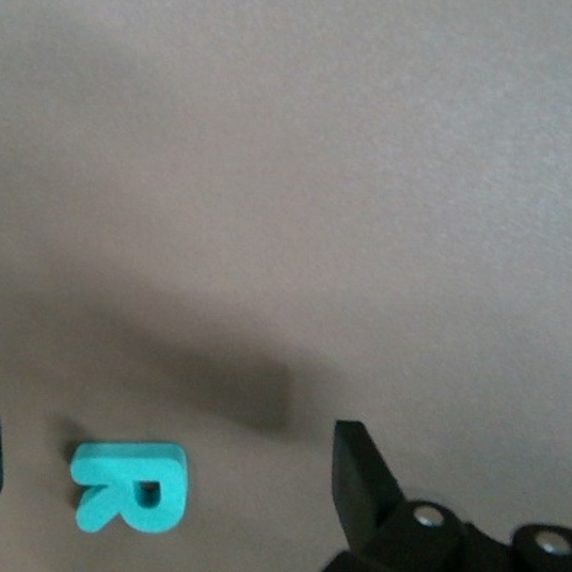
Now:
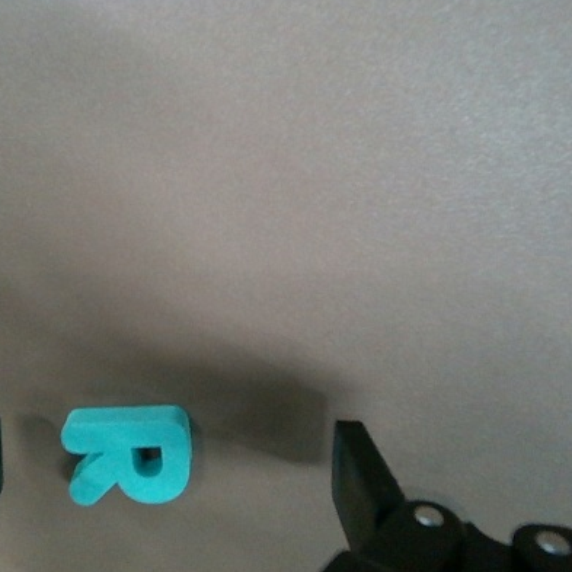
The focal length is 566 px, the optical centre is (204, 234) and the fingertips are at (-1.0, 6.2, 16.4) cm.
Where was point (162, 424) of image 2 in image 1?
[161, 461]
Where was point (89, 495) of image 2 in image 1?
[94, 523]
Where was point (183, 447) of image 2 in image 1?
[180, 482]
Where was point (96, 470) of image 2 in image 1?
[101, 500]
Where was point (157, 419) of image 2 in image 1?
[157, 457]
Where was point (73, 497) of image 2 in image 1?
[79, 524]
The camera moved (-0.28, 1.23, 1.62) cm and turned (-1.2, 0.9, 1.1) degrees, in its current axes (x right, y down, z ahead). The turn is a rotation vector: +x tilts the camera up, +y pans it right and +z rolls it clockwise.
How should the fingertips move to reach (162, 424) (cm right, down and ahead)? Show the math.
In image 1: (161, 461)
Lens distortion: small
Corrected for the turn = (161, 461) rotated by (1.2, -0.9, -1.1) degrees = (157, 448)
Parallax in y = 448 - 424 = 24 px
Pixels from centre = 448 - 234 = 214 px
Depth = (focal length × move down - pixels from centre × move ahead) / parallax = (566 × 1.23 - 214 × 1.62) / 24 = (696.18 - 346.68) / 24 = 349.5 / 24 = 14.6 cm
Right of the camera = (x - centre x) × depth / focal length = (162 - 204) × 14.6 / 566 = -1.1 cm
Down from the camera = (y - centre y) × depth / focal length = (424 - 234) × 14.6 / 566 = 4.9 cm
Offset = (right, down, depth) - fingertips = (-1.1, 4.9, 14.6) - (-1.0, 6.2, 16.4) = (-0.1, -1.3, -1.8) cm
Would closing now pinch that exact spot? maybe
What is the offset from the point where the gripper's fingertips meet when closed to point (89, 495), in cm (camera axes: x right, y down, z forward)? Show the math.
In image 1: (94, 523)
Lens distortion: small
Corrected for the turn = (94, 523) rotated by (1.2, -0.9, -1.1) degrees = (91, 511)
Parallax in y = 511 - 495 = 16 px
Pixels from centre = 511 - 234 = 277 px
Depth = (focal length × move down - pixels from centre × move ahead) / parallax = (566 × 1.23 - 277 × 1.62) / 16 = (696.18 - 448.74) / 16 = 247.44 / 16 = 15.5 cm
Right of the camera = (x - centre x) × depth / focal length = (89 - 204) × 15.5 / 566 = -3.1 cm
Down from the camera = (y - centre y) × depth / focal length = (495 - 234) × 15.5 / 566 = 7.1 cm
Offset = (right, down, depth) - fingertips = (-3.1, 7.1, 15.5) - (-1.0, 6.2, 16.4) = (-2.1, 0.9, -0.9) cm
Would closing now pinch that exact spot? maybe
